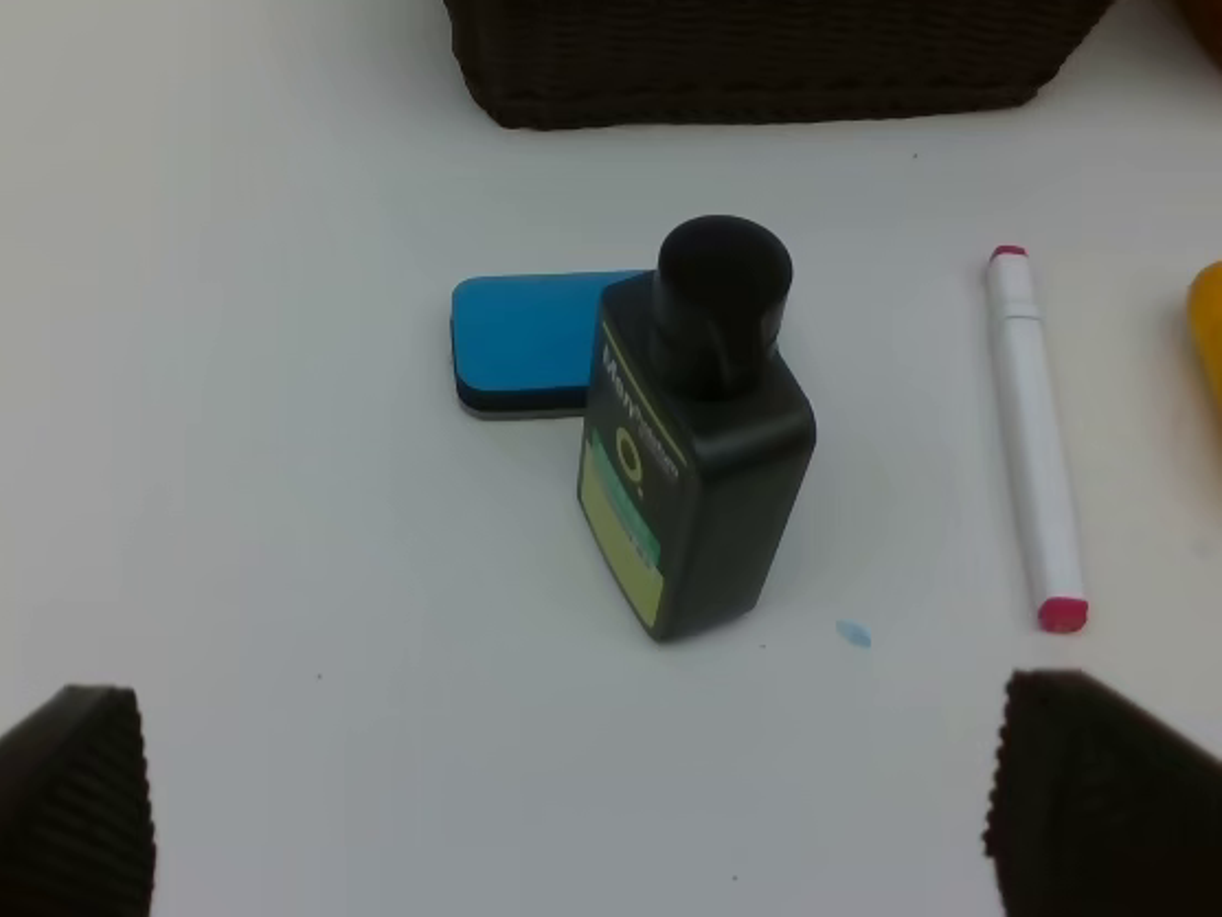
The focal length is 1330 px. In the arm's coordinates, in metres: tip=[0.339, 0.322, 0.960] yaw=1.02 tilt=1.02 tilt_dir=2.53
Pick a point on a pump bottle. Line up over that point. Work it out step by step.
Pump bottle: pixel (696, 448)
Going straight down, the gripper lands: below the image
Gap right in the image ≈ 0.052 m
Gap up in the image ≈ 0.128 m
Image right, in the arm's axes = (cos(yaw), sin(yaw)) = (cos(1.02), sin(1.02)) = (0.523, 0.852)
Image up, in the arm's axes = (-sin(yaw), cos(yaw)) = (-0.852, 0.523)
Move = gap right * image right + gap up * image up = 0.052 * (0.523, 0.852) + 0.128 * (-0.852, 0.523) = (-0.082, 0.111) m
New position = tip + move = (0.339, 0.322) + (-0.082, 0.111) = (0.257, 0.433) m
Distance to move = sqrt((-0.082)^2 + 0.111^2) = 0.138 m
Already lined up (within 0.02 m)? 0.138 >= 0.02, so no
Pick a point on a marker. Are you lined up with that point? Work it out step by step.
Marker: pixel (1030, 435)
Going straight down, the gripper lands: below the image
Gap right in the image ≈ 0.183 m
Gap up in the image ≈ 0.192 m
Image right, in the arm's axes = (cos(yaw), sin(yaw)) = (cos(1.02), sin(1.02)) = (0.523, 0.852)
Image up, in the arm's axes = (-sin(yaw), cos(yaw)) = (-0.852, 0.523)
Move = gap right * image right + gap up * image up = 0.183 * (0.523, 0.852) + 0.192 * (-0.852, 0.523) = (-0.068, 0.256) m
New position = tip + move = (0.339, 0.322) + (-0.068, 0.256) = (0.271, 0.578) m
Distance to move = sqrt((-0.068)^2 + 0.256^2) = 0.265 m
Lined up (within 0.02 m)? 0.265 >= 0.02, so no
